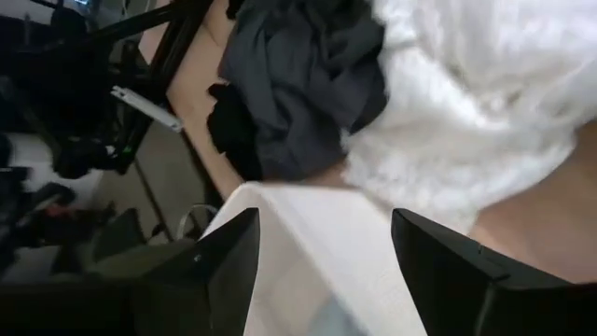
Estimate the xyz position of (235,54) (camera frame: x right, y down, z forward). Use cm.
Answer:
(-9.7, -16.4, 43.3)

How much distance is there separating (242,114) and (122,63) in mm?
395

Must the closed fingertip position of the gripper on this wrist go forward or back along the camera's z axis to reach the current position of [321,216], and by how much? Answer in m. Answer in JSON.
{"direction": "forward", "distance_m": 0.156}

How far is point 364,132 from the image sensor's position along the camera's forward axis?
14.35 inches

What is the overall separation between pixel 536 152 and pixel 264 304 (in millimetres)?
431

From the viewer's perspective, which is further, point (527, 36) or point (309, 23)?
point (309, 23)

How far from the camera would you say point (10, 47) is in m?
0.498

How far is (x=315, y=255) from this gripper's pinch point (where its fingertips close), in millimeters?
113

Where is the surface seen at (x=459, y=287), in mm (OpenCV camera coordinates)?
(36, 27, 69)

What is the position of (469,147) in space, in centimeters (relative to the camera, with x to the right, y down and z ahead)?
(16.0, -2.0, 28.9)

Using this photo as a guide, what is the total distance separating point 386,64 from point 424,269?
0.266 meters

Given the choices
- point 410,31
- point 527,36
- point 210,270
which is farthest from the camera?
point 410,31

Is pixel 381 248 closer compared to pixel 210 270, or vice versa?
pixel 210 270

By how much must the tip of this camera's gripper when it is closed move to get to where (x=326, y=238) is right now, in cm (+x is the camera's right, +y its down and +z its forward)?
(0.8, 3.7, 13.2)

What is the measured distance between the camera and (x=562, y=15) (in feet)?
0.751

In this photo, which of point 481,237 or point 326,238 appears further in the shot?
point 481,237

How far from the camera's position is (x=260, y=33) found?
0.412 metres

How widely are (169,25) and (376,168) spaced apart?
590 mm

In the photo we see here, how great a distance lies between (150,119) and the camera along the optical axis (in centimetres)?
75.7

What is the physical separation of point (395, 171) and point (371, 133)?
0.052m

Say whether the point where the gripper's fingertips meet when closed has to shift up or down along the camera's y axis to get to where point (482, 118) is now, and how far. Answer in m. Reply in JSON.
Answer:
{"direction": "up", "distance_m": 0.065}

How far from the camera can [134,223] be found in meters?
1.326

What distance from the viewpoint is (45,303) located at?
0.115ft

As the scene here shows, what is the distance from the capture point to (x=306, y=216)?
9.84 inches

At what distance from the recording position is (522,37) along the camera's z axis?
0.787ft

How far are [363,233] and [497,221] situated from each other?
0.519ft

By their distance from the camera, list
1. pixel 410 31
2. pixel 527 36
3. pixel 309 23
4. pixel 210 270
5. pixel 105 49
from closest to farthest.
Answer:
pixel 210 270 < pixel 527 36 < pixel 410 31 < pixel 309 23 < pixel 105 49
